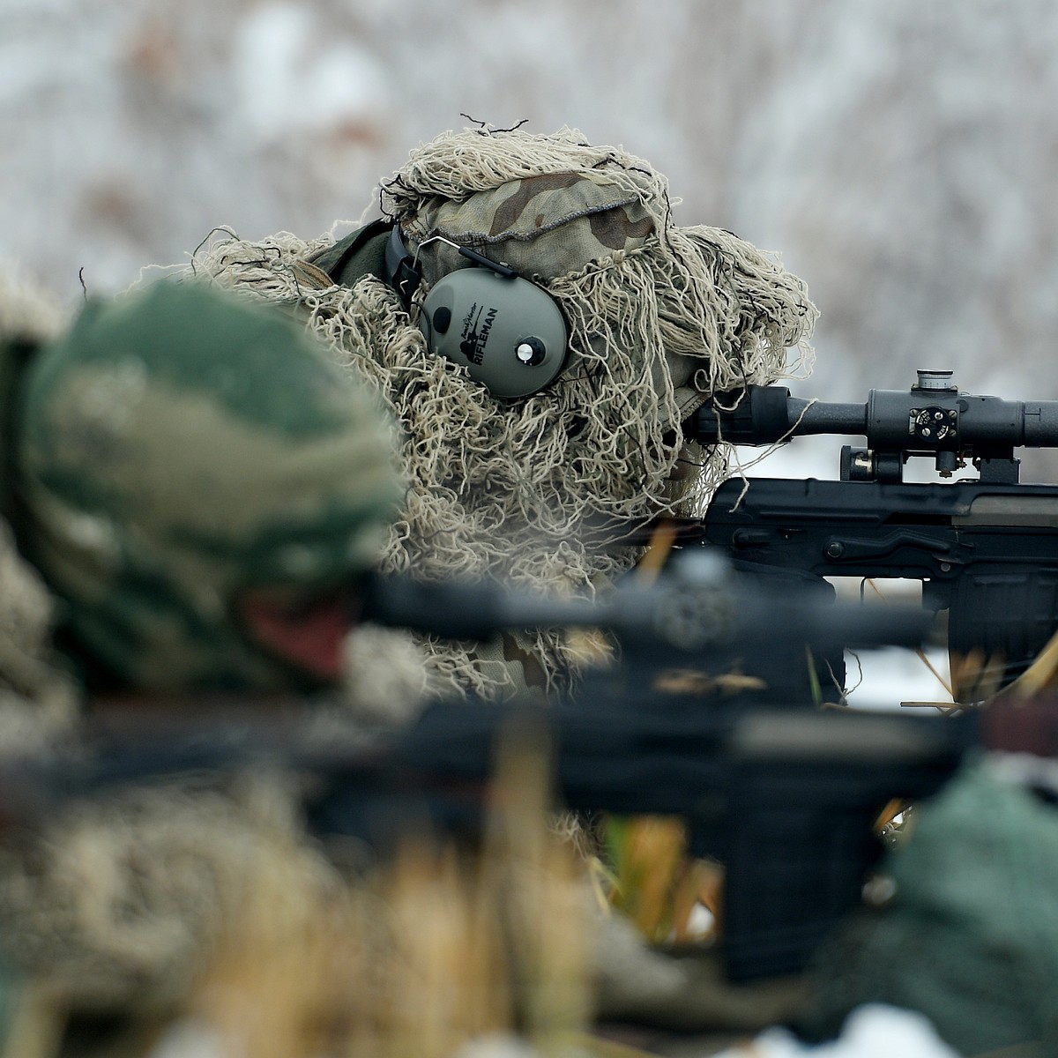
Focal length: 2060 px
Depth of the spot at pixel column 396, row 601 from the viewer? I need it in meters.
1.27 meters.
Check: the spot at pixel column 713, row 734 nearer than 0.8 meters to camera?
No.
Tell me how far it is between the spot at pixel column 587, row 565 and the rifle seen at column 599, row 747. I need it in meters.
0.63 meters.
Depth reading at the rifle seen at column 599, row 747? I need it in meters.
1.25 meters.
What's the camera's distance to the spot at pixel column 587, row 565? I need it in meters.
1.87 meters.
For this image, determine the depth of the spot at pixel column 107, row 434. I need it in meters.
1.17 meters.
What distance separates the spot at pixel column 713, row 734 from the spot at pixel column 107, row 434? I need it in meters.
0.40 meters.
